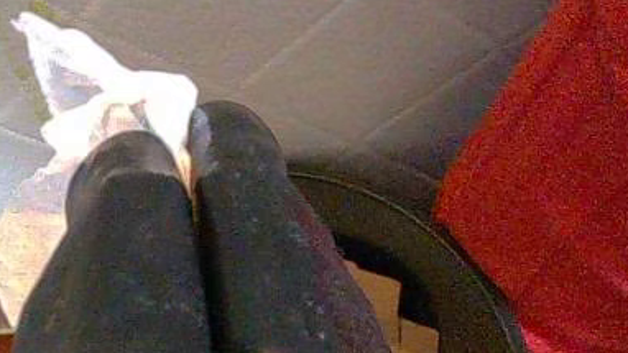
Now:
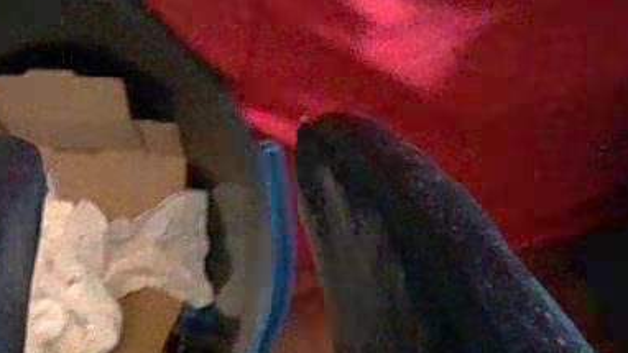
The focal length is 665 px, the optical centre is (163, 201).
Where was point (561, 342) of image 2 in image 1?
on the gripper
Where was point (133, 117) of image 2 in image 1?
[400, 316]
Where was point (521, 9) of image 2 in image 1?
out of view
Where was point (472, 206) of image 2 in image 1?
on the gripper
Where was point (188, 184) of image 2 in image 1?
out of view
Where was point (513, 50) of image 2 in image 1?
out of view
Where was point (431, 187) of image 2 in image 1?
on the gripper
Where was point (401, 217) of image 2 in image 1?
on the gripper
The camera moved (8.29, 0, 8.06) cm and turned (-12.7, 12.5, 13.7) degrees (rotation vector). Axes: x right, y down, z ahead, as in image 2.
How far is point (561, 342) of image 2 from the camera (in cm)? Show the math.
Match in image 1: it moves with the camera, so can't triangulate
Depth by eye ≈ 5.8 cm
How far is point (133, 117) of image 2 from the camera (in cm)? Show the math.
Match in image 1: (400, 316)
Lens distortion: small
Without the rotation = (400, 316) rotated by (12.7, -12.5, -13.7) degrees = (248, 127)
Parallax in x = 248 − 133 = 115 px
Pixels from centre = 248 − 163 = 85 px
Depth = (focal length × move right − pixels from centre × move ahead) / parallax = (665 × 8.29 − 85 × 8.06) / 115 = (5512.85 − 685.1) / 115 = 4827.75 / 115 = 42.0 cm
